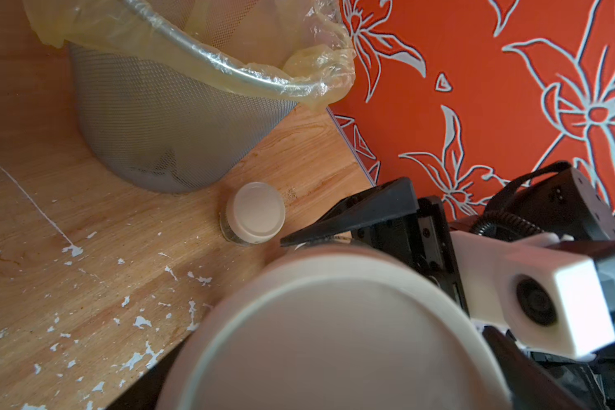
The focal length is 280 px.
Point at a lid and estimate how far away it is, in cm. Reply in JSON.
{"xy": [255, 206], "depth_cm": 39.6}
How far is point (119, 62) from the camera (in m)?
0.22
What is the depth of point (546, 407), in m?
0.06
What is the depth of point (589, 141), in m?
0.53
